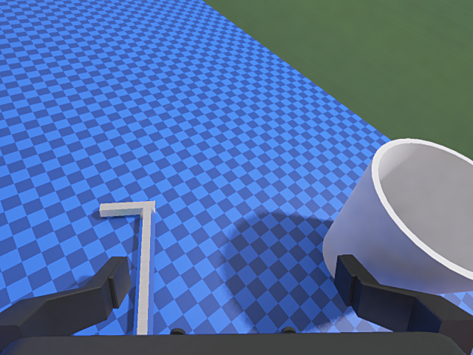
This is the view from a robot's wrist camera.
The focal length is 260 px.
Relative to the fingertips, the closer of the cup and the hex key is the hex key.
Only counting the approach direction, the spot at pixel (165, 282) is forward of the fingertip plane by 1.3 centimetres.
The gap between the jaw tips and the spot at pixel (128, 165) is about 11.3 centimetres.
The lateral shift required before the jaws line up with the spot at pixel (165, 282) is 3.8 centimetres to the left.
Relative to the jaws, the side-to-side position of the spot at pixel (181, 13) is 7.0 centimetres to the left.
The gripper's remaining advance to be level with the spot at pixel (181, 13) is 29.5 centimetres.
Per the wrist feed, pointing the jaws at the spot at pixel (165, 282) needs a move down.
